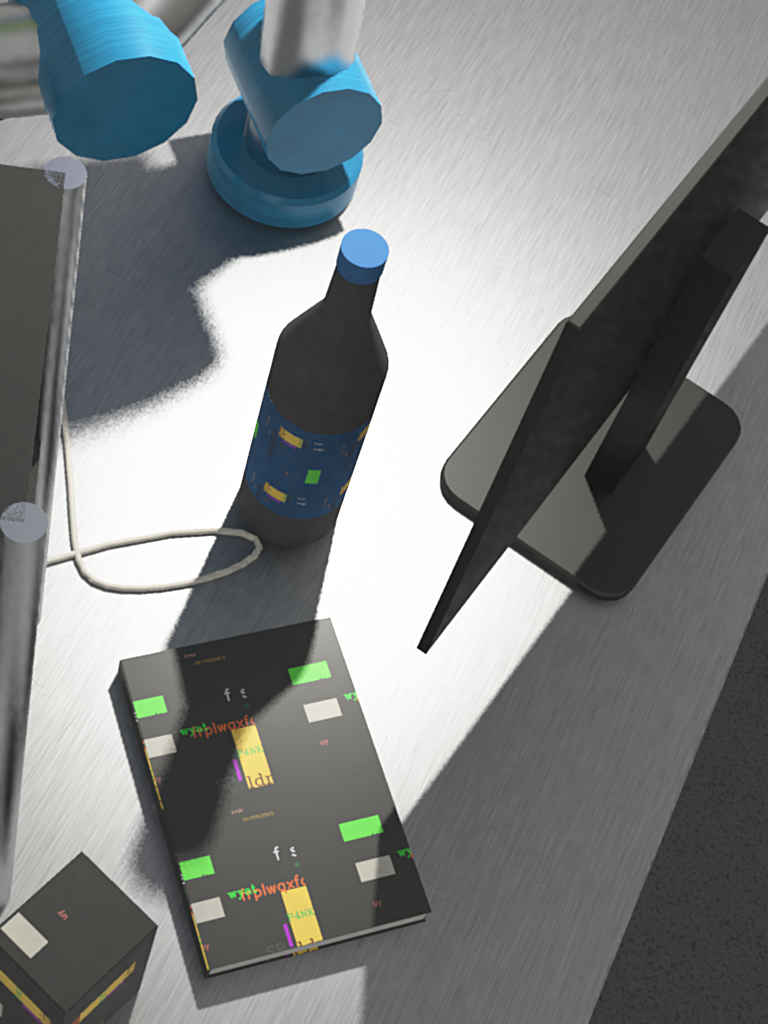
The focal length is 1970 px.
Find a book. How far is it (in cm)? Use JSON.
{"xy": [270, 796], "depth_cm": 130.6}
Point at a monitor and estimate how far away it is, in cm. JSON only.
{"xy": [590, 377], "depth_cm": 114.4}
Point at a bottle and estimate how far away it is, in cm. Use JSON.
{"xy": [318, 403], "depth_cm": 127.3}
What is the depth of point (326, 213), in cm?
157.6
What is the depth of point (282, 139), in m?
1.488
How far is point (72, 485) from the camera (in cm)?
141.4
